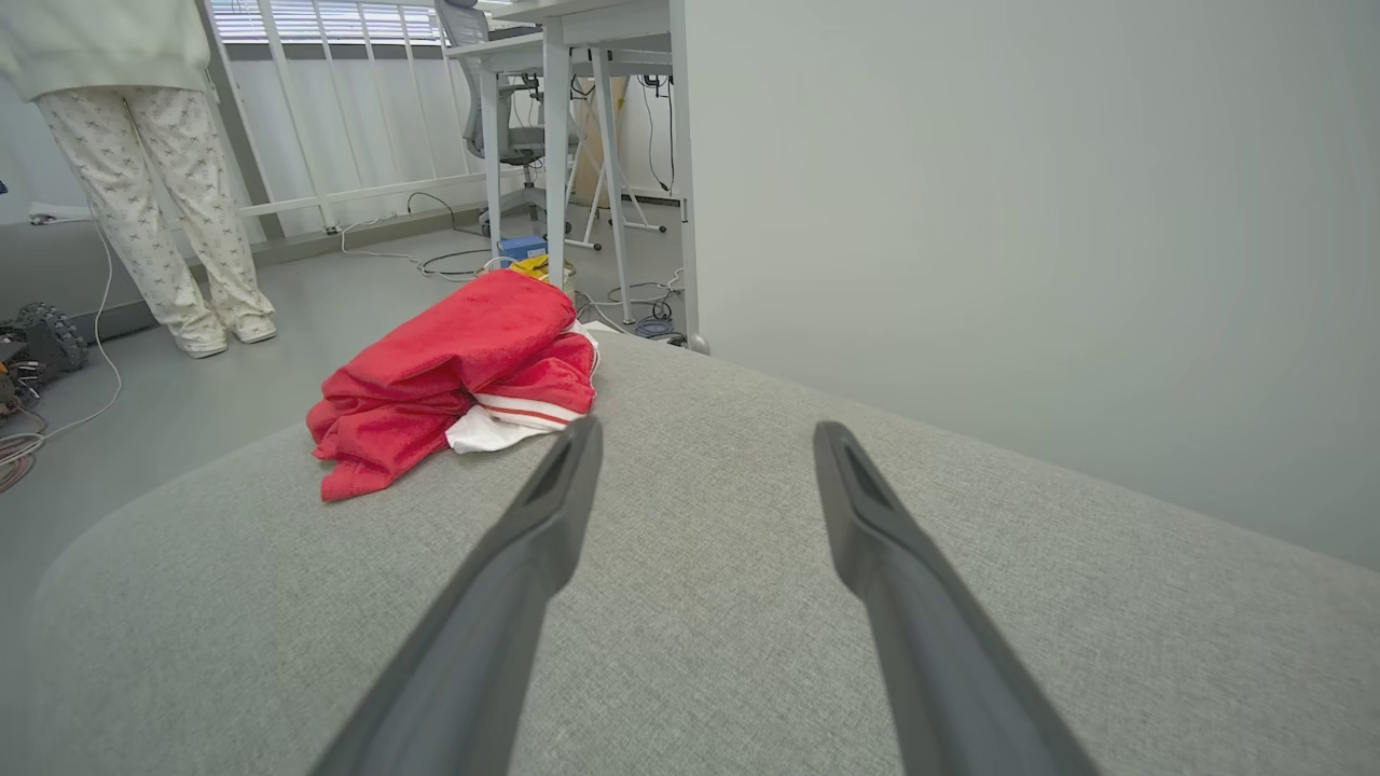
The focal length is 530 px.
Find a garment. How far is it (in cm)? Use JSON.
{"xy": [175, 136], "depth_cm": 130.6}
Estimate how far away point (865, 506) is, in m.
0.084
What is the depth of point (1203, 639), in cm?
21.8
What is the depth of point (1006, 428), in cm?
56.2
